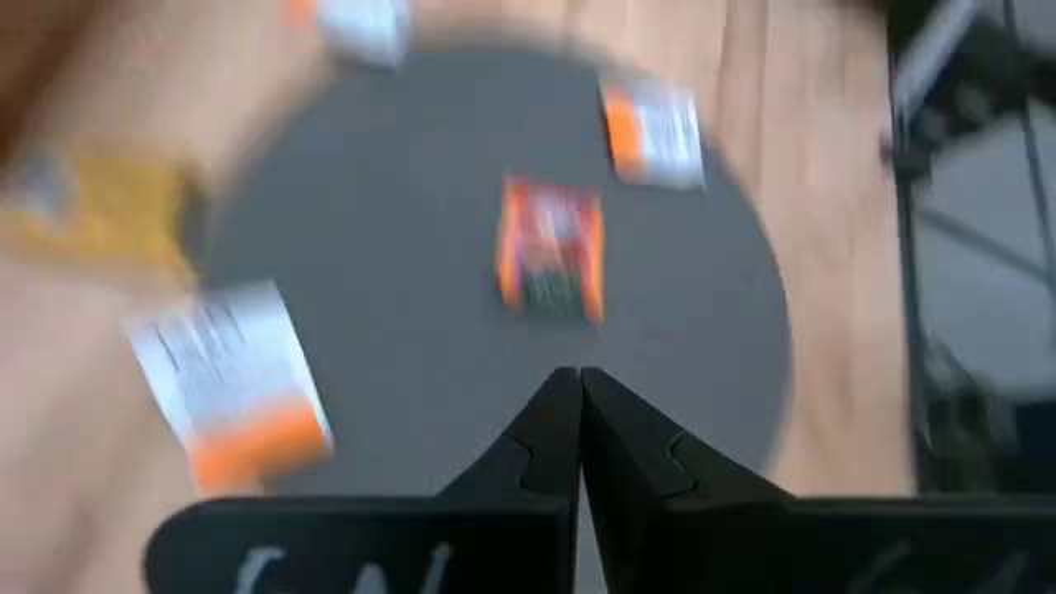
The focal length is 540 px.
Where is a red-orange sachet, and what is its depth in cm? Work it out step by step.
Location: (553, 248)
Edge pixels: (497, 249), (603, 249)
Span in pixels = 603 - 497 = 106 px
Physical span ≈ 7.1 cm
Distance from the camera = focal length · physical span / span in pixels = 540 · 7.1 / 106 = 36.2 cm
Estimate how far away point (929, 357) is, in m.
0.427
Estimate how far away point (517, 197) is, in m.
0.345
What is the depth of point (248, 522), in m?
0.035
